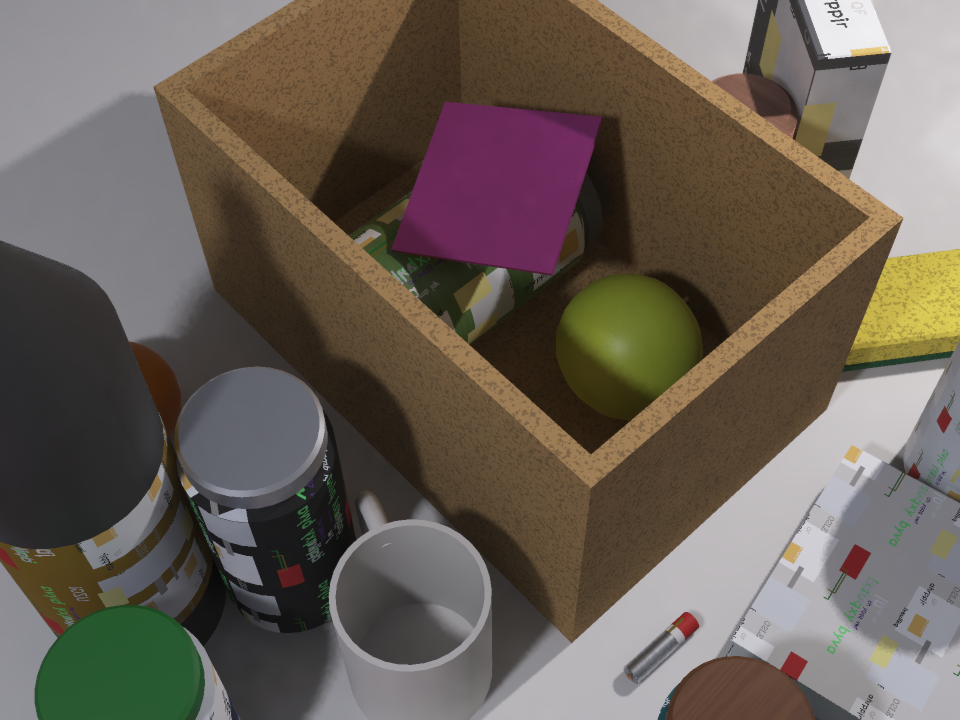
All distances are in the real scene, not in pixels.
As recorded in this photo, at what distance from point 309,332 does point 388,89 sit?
16.3 centimetres

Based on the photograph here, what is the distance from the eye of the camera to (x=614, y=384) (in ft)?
2.278

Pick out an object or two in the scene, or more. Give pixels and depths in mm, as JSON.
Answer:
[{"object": "jar", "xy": [266, 493], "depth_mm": 559}, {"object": "battery", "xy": [661, 647], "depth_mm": 668}]

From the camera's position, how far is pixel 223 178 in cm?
66.1

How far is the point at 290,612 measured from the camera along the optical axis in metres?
0.657

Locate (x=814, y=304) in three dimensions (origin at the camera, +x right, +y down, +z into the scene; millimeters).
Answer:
(148, -25, 597)

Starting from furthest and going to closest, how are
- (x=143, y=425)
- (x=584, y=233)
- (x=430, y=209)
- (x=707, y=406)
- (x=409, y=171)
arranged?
(x=409, y=171)
(x=584, y=233)
(x=430, y=209)
(x=707, y=406)
(x=143, y=425)

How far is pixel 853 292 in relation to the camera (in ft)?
2.070

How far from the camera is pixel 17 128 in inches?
34.37

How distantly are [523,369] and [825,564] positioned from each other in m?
0.200

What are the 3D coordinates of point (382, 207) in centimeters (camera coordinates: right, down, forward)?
(-6.0, -9.4, 83.0)

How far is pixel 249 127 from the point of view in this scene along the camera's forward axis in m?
0.712

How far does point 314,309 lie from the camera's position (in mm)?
675

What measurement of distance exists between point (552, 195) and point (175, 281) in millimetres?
254

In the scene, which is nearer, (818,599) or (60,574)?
(60,574)

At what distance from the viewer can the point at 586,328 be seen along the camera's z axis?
0.697 metres

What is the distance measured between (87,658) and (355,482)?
21.4cm

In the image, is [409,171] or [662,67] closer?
[662,67]
